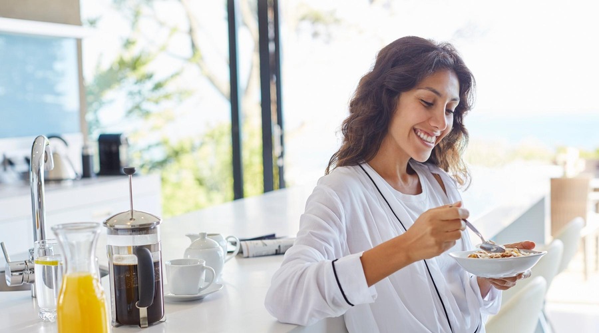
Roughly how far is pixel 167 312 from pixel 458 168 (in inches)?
36.1

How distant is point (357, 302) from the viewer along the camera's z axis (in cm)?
115

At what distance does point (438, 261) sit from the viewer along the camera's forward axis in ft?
4.88

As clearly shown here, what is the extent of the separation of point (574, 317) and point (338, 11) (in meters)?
4.55

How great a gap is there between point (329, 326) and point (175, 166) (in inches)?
263

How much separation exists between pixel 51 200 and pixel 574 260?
4.55 meters

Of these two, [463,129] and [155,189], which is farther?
[155,189]

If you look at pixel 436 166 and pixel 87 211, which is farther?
pixel 87 211

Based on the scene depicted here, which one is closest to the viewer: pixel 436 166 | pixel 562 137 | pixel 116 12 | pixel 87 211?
pixel 436 166

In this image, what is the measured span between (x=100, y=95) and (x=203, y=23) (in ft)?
5.04

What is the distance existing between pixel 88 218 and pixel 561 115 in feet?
59.4

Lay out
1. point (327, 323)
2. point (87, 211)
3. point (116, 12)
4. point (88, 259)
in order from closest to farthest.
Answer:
point (88, 259) < point (327, 323) < point (87, 211) < point (116, 12)

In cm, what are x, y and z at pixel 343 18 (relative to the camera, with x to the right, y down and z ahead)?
(51, -174, 717)

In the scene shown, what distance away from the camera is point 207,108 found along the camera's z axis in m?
7.80

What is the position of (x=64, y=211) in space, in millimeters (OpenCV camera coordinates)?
(-1268, 243, 3305)

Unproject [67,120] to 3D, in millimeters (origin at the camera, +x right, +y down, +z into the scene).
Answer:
(-1533, -306, 4043)

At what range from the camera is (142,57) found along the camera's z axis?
7.35 metres

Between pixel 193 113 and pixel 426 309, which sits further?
pixel 193 113

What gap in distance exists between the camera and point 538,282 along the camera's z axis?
1662 millimetres

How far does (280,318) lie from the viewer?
120 centimetres

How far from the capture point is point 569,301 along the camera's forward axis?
4172mm

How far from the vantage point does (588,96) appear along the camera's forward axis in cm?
1396

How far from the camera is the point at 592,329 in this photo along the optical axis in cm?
360
